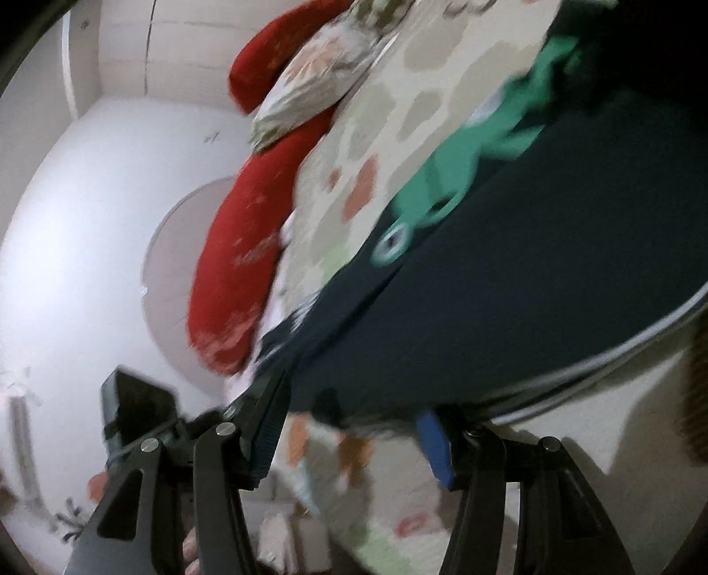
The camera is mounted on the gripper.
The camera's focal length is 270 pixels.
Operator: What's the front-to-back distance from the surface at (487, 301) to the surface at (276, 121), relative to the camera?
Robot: 45.1 cm
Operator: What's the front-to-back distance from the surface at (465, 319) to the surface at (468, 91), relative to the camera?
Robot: 4.1 cm
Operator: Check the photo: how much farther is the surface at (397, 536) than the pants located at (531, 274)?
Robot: 4.4 cm
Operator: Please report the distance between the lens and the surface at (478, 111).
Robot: 11.5 cm
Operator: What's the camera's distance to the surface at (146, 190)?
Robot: 135.4 cm
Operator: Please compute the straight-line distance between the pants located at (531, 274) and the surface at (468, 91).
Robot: 16.4 cm
